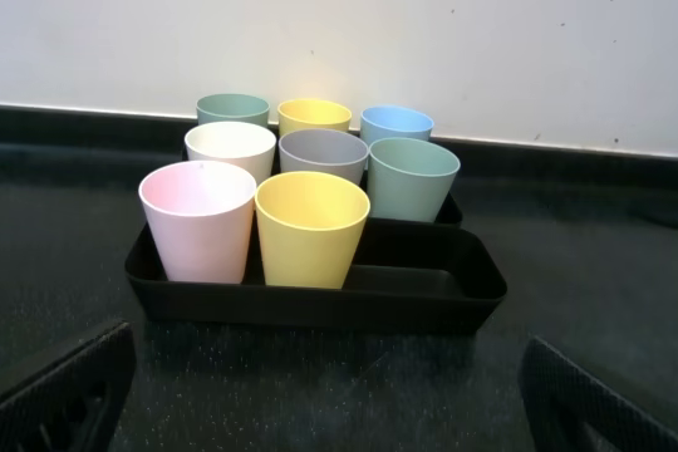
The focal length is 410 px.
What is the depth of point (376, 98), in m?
0.466
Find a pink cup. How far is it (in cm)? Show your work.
Position in the image: (199, 219)
Edges: (147, 219), (251, 224)
Size in pixels = sqrt((251 - 147)^2 + (224 - 219)^2) = 104 px
True size ≈ 6.5 cm
Distance = focal length * true size / size in pixels = 410 * 6.5 / 104 = 25.6 cm
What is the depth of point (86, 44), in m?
0.441
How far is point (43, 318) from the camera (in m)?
0.279
